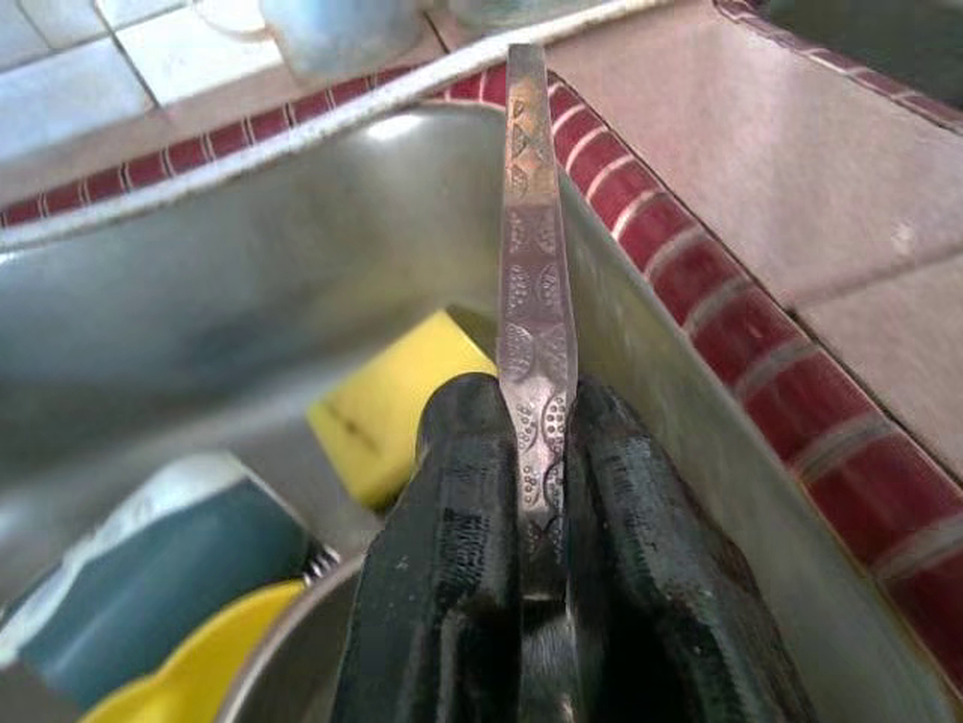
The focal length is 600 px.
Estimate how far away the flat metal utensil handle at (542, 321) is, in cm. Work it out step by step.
Actual span ≈ 1.2 cm
Opposite edges: (500, 321), (574, 321)
Span in pixels = 574 - 500 = 74 px
Distance from the camera = focal length · actual span / span in pixels = 600 · 1.2 / 74 = 9.7 cm
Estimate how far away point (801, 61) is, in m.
0.178
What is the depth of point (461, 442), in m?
0.073
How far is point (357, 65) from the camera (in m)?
0.257
